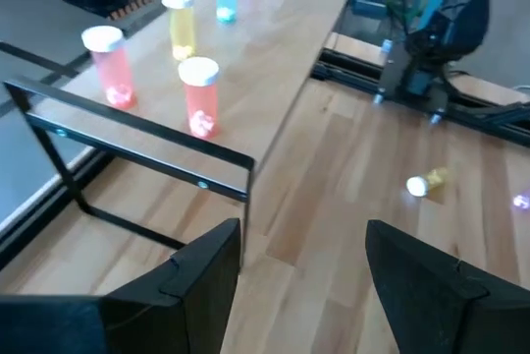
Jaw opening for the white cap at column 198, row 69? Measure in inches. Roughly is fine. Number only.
1
